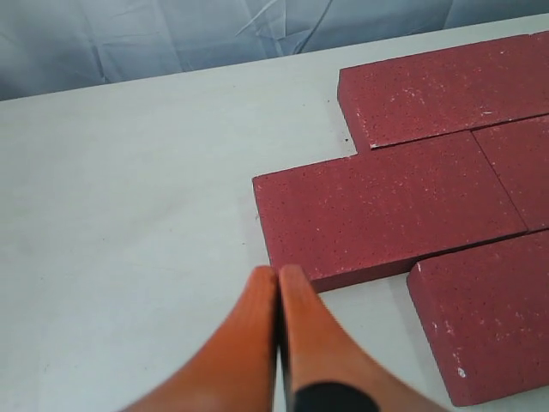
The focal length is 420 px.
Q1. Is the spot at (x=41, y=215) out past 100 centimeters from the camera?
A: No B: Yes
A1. A

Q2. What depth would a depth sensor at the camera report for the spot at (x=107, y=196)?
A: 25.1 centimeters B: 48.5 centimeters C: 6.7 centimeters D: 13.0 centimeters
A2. B

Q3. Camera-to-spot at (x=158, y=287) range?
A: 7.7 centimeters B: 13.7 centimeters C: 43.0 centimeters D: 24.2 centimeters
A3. C

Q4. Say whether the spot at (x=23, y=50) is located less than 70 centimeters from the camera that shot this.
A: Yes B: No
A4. A

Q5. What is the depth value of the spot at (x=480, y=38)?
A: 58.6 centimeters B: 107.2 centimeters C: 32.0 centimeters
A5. A

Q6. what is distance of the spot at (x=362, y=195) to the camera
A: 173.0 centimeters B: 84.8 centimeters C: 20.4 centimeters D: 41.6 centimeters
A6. D

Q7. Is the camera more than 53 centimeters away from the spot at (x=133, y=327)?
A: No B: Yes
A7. A

